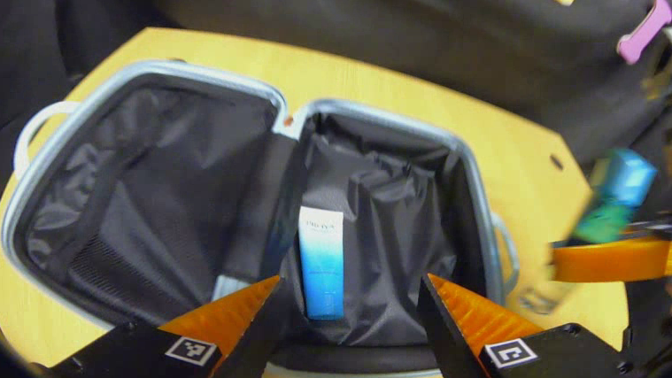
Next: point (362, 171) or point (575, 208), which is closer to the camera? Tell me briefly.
Point (362, 171), by the look of it.

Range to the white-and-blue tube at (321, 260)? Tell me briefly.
About 271 mm.

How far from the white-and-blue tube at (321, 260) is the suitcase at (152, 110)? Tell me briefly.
Just about 275 mm.

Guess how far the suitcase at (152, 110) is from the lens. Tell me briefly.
I'd say 276 mm.

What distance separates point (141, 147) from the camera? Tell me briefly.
Maybe 250 mm.

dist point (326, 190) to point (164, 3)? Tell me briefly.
They're about 527 mm apart.

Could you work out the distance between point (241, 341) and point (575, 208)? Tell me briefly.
approx 718 mm

